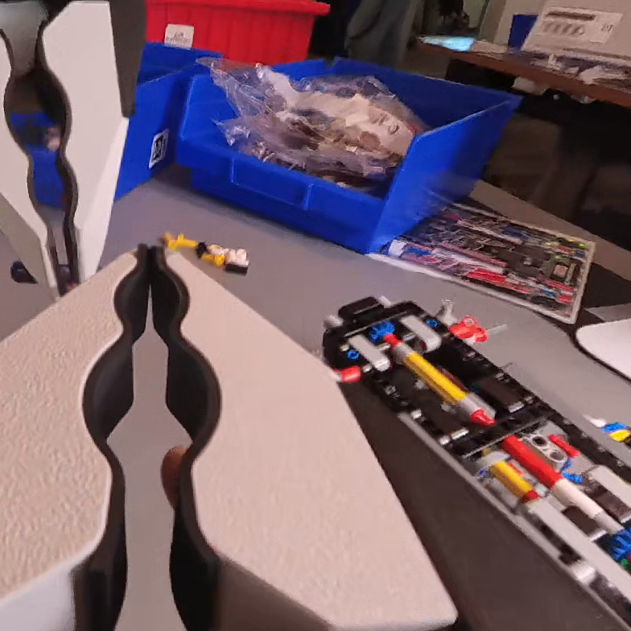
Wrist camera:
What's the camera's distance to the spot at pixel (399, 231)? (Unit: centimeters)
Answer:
~59.6 cm
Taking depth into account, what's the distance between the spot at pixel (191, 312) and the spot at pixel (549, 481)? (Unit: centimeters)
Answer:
~21.0 cm
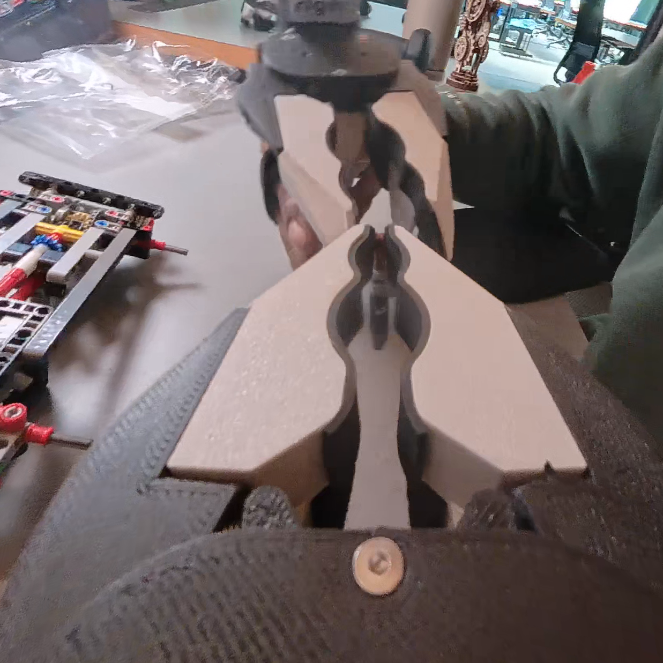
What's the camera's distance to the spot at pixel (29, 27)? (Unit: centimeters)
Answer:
~50.1 cm
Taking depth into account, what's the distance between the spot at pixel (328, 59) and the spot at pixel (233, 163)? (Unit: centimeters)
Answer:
~28.7 cm
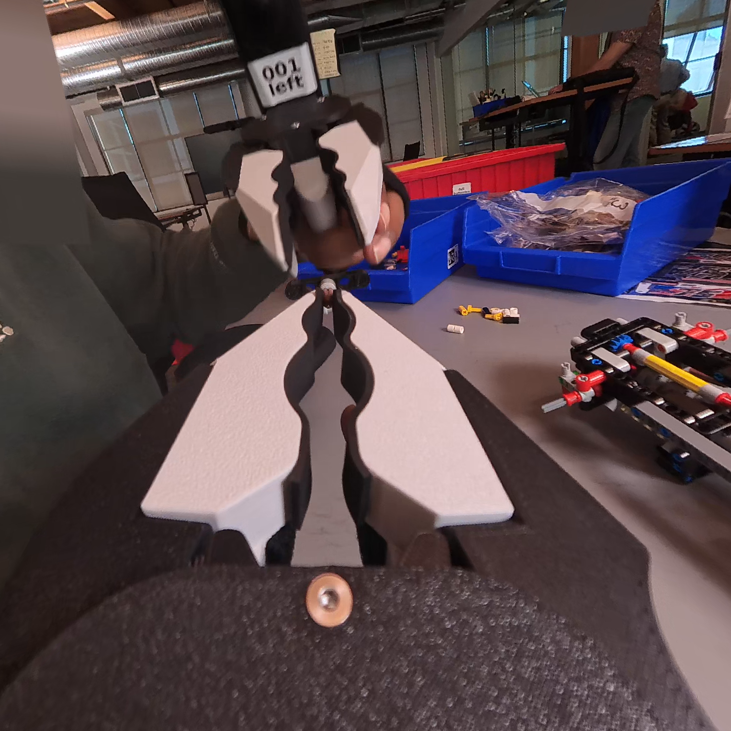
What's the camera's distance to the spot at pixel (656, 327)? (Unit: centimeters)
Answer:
~26.5 cm
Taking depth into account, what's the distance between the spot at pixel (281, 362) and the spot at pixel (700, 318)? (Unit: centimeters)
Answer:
~44.3 cm
